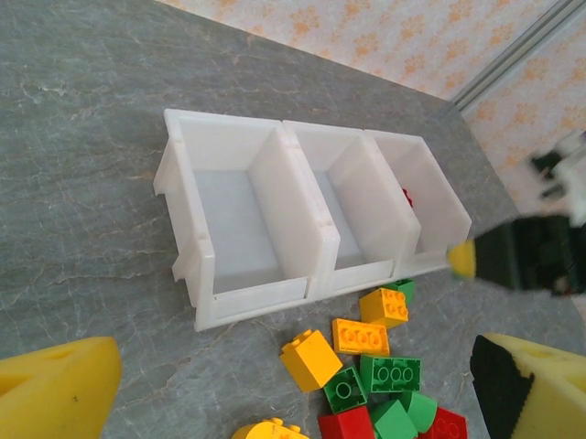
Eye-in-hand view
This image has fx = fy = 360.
In this photo, which way must the green lego at (406,285) travel vertically to reach the green brick at (344,390): up or down?

Down

Hey, quick question: would the small orange-yellow rectangular plastic brick at (354,337) be too wide for the gripper if the fingers open to 2.5 in? Answer yes or no.

No

how far and which way, in camera directions (left/right, up/down, forward/back), is the small orange-yellow rectangular plastic brick at (354,337) from the green brick at (344,390)?

0.6 in to the right, 1.4 in up, 1.4 in forward

